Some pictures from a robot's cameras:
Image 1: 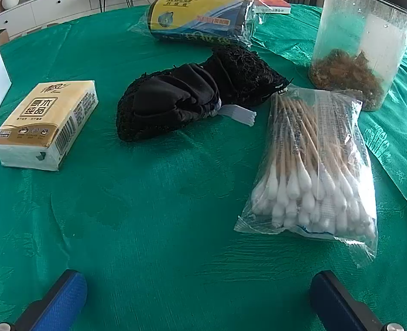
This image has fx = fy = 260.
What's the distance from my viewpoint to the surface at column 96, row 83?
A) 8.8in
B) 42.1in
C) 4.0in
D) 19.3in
A) 8.8in
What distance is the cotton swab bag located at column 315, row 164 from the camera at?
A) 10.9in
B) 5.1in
B) 5.1in
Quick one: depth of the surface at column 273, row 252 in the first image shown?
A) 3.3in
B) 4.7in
B) 4.7in
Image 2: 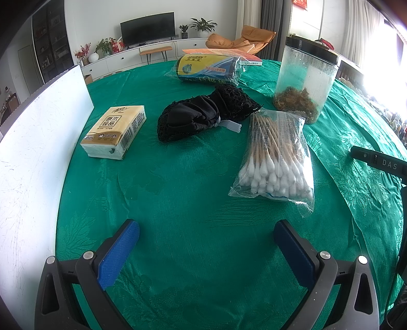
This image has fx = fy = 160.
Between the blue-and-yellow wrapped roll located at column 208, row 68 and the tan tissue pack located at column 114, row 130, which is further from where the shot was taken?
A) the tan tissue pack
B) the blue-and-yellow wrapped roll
B) the blue-and-yellow wrapped roll
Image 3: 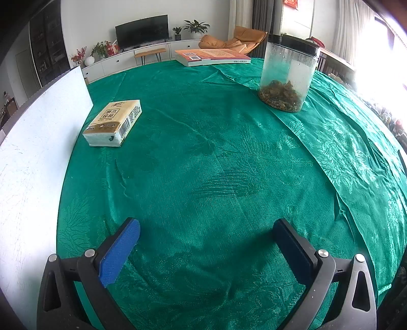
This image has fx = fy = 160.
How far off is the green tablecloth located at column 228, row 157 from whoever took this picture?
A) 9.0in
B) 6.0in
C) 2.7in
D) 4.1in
B) 6.0in
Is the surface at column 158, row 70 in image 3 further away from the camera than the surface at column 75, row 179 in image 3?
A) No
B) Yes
B) Yes
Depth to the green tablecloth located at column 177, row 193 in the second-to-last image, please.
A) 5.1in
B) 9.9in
A) 5.1in
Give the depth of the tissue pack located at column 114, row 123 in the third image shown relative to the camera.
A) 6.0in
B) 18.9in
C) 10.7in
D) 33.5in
A) 6.0in
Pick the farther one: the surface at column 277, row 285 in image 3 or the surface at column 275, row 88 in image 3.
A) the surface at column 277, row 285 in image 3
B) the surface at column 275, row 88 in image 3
B) the surface at column 275, row 88 in image 3
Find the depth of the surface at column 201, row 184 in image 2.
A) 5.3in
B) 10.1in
A) 5.3in
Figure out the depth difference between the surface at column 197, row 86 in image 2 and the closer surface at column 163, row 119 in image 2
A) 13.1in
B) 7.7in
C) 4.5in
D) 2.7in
C) 4.5in
